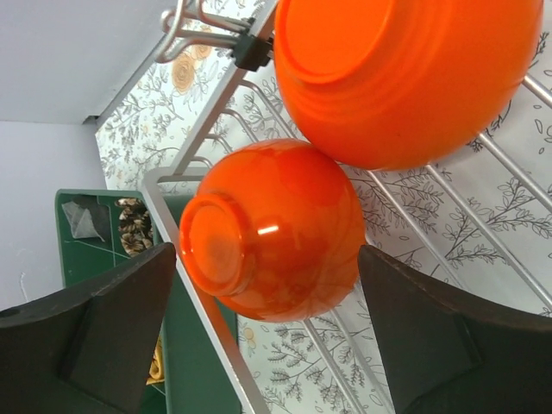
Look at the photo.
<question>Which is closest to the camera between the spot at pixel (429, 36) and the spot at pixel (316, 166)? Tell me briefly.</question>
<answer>The closer one is the spot at pixel (429, 36).</answer>
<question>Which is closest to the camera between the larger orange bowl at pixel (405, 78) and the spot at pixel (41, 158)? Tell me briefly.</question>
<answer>The closer one is the larger orange bowl at pixel (405, 78).</answer>
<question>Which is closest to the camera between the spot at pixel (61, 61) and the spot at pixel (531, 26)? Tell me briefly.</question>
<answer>The closer one is the spot at pixel (531, 26).</answer>
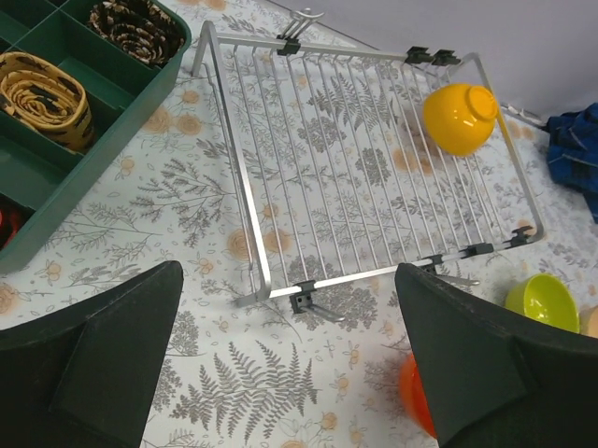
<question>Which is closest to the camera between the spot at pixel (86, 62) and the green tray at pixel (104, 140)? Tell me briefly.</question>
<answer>The closer one is the green tray at pixel (104, 140).</answer>
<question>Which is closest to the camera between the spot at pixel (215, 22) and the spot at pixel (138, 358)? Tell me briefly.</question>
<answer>The closer one is the spot at pixel (138, 358).</answer>
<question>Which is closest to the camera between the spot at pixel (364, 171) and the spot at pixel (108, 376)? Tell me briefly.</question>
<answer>The closer one is the spot at pixel (108, 376).</answer>
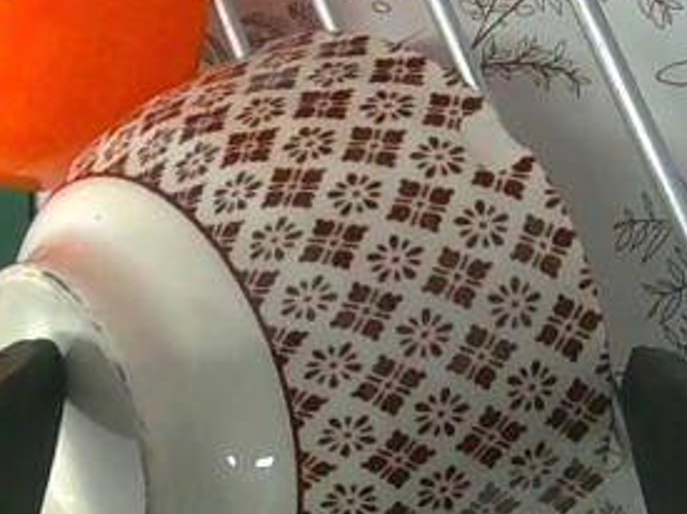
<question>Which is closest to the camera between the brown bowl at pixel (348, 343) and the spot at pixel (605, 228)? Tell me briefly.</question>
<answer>The closer one is the brown bowl at pixel (348, 343).</answer>
